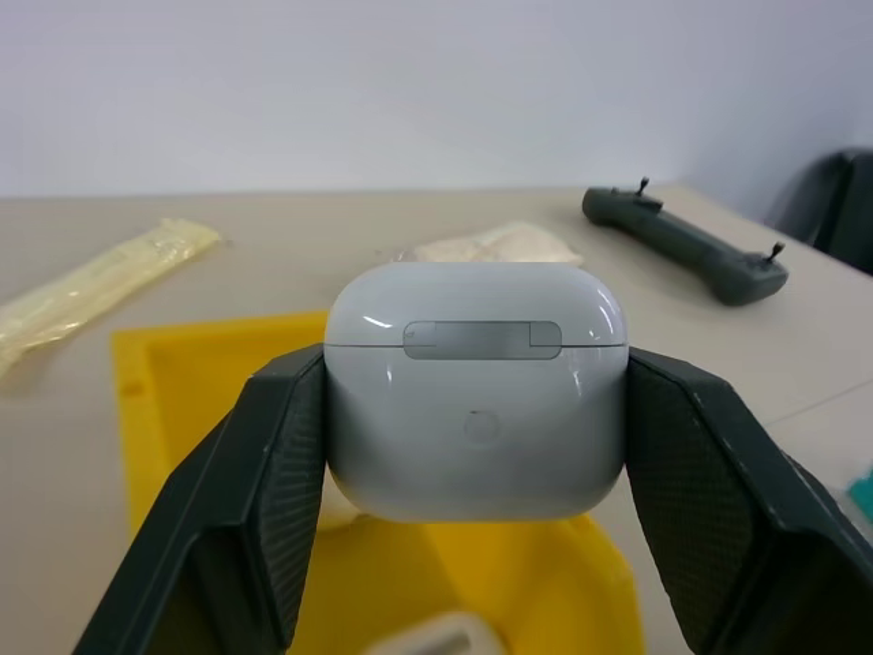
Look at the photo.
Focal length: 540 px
the white case distance from lens ... 8.6cm
object width the white case ... 4.9cm
